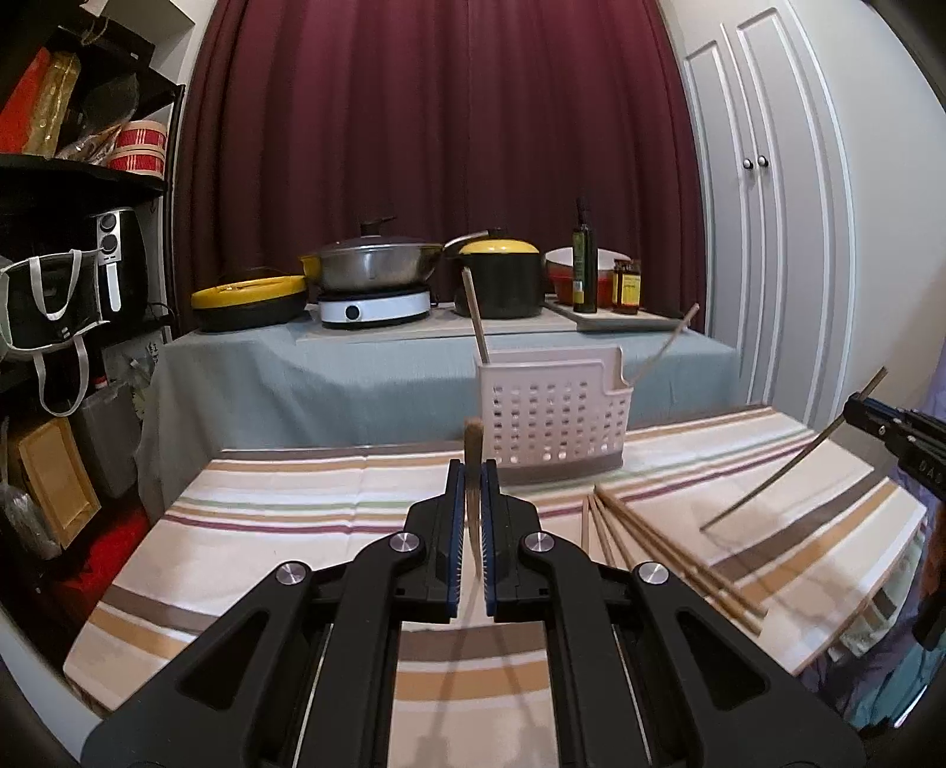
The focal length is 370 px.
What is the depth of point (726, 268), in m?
0.98
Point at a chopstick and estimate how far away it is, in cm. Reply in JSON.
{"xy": [474, 310], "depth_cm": 34.3}
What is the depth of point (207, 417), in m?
0.58
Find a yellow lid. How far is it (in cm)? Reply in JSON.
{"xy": [248, 292], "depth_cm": 61.7}
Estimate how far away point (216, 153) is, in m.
0.79
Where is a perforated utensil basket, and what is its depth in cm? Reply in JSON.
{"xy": [553, 409], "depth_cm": 39.2}
